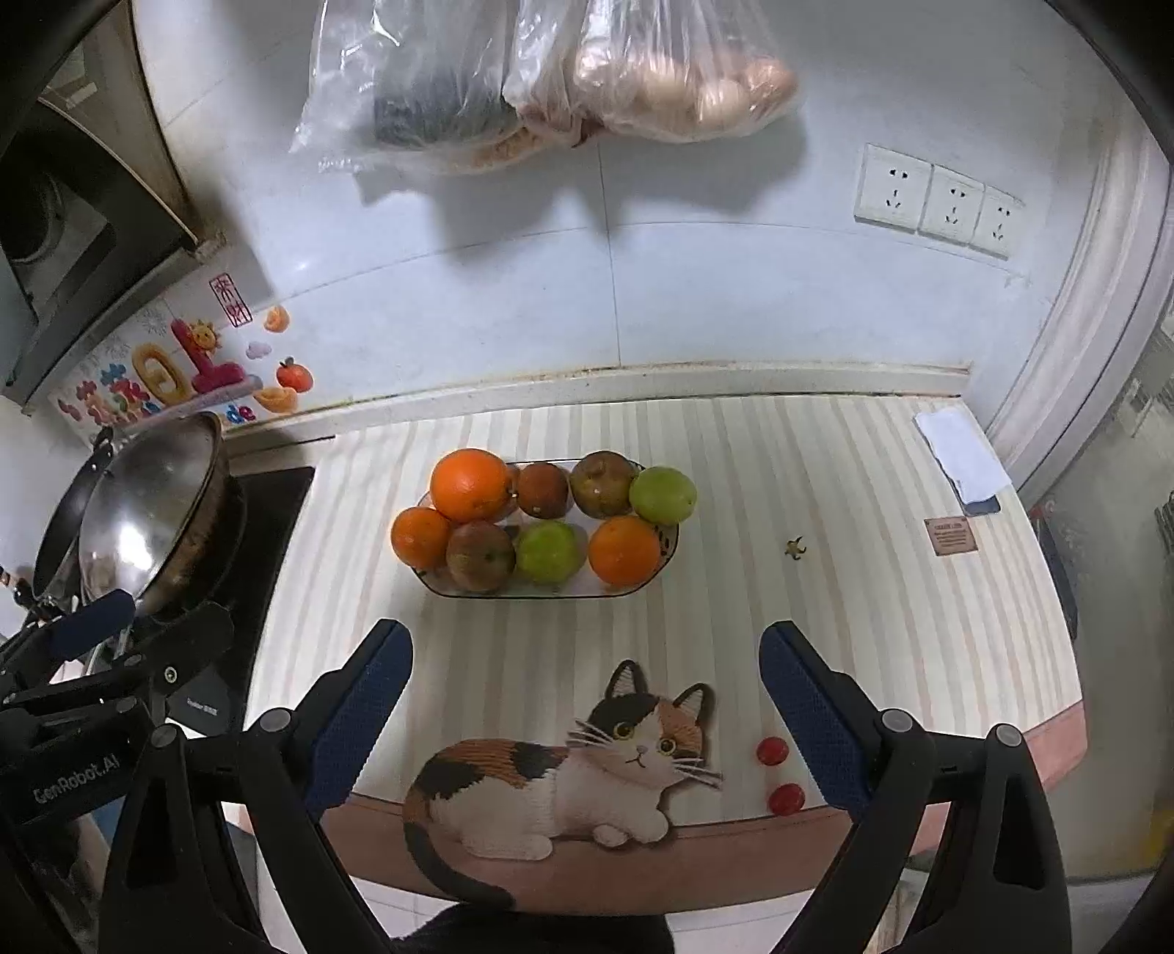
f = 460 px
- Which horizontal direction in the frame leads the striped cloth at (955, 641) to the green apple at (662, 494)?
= left
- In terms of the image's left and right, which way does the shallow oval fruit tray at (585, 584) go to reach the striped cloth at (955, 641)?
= right
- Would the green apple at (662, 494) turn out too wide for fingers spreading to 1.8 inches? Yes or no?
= yes
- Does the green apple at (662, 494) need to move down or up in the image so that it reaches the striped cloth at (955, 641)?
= down
